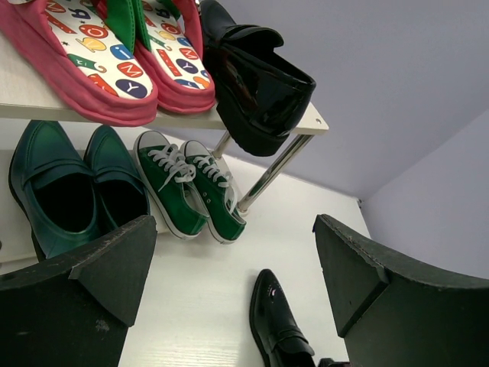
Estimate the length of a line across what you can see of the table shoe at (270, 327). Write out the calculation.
Physical span ≈ 8.9 cm
Edge pixels: (253, 336), (293, 316)
Apparent span = √((293 − 253)² + (336 − 316)²) = 45 px
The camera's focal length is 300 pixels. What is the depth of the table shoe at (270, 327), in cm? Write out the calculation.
Depth = focal length × physical span / apparent span = 300 × 8.9 / 45 = 59.3 cm
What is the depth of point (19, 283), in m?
0.07
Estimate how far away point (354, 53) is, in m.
0.68
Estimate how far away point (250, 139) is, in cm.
35.2
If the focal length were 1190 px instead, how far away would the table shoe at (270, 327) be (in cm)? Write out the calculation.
Depth = focal length × physical span / apparent span = 1190 × 8.9 / 45 = 235.4 cm
